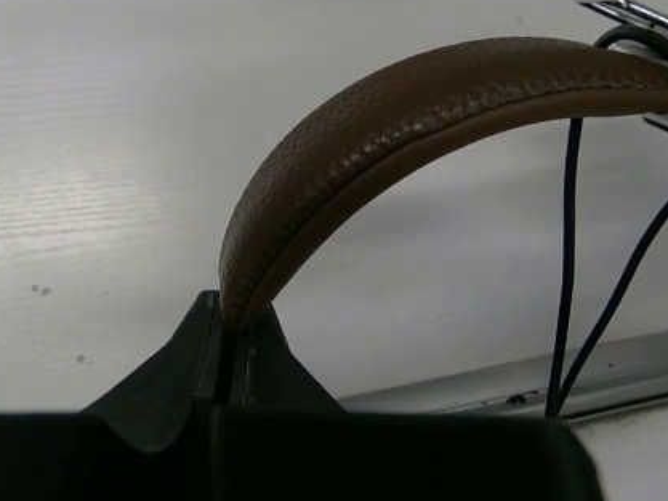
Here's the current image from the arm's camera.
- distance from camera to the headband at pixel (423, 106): 103 mm.
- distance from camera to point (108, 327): 312 mm.
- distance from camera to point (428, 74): 106 mm.
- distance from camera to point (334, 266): 345 mm.
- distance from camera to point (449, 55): 109 mm.
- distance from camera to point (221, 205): 329 mm.
